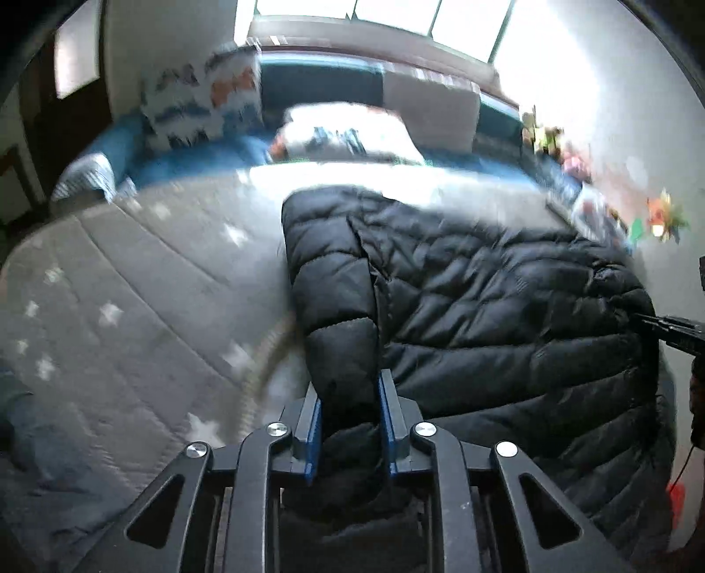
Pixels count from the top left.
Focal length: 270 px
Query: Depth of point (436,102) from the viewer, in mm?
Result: Maybe 1114 mm.
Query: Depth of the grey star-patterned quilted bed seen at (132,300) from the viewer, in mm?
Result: Maybe 181 mm.
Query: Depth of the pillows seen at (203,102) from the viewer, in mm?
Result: Maybe 825 mm.
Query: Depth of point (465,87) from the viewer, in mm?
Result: Maybe 1056 mm.
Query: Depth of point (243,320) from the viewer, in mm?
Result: Maybe 192 mm.
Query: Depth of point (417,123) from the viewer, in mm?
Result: Maybe 1184 mm.
